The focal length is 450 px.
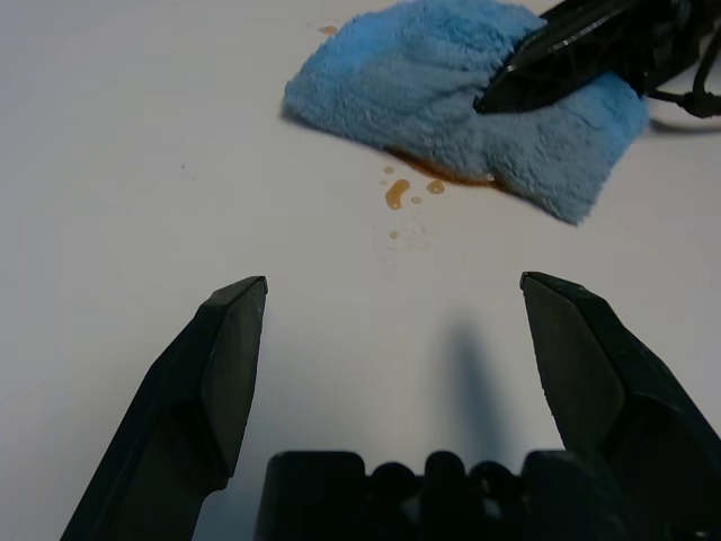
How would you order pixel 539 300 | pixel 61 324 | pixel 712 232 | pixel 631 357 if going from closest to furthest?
pixel 631 357 → pixel 539 300 → pixel 61 324 → pixel 712 232

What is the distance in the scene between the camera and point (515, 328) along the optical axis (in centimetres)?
16.9

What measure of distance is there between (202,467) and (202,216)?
12.5 cm

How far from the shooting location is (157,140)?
0.209 metres

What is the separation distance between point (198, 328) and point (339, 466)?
1.74 inches

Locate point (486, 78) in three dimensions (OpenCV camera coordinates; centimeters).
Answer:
(5.4, -8.5, 19.2)

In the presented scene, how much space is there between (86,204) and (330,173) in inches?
4.14

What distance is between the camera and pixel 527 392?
0.507 ft

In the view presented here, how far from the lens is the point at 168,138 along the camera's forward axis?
211 mm

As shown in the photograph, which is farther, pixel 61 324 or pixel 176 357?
pixel 61 324

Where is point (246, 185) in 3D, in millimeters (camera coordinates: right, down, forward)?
(-52, -39, 199)

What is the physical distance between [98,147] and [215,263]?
8.9 centimetres

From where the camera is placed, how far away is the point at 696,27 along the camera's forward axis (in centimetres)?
19.4

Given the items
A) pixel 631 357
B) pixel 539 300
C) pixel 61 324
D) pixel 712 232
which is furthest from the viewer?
pixel 712 232

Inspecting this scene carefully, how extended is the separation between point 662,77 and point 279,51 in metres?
0.203

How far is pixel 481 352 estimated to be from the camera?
0.163 metres

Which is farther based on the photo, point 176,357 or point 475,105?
point 475,105

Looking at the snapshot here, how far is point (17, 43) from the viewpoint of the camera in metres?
0.240

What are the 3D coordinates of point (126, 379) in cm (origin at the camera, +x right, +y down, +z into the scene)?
(-7.7, 3.5, 14.5)

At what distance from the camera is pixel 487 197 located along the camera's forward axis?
0.209 m

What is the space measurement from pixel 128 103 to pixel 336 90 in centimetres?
10.6

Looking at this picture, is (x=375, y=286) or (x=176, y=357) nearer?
(x=176, y=357)

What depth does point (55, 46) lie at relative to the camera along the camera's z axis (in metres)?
0.242
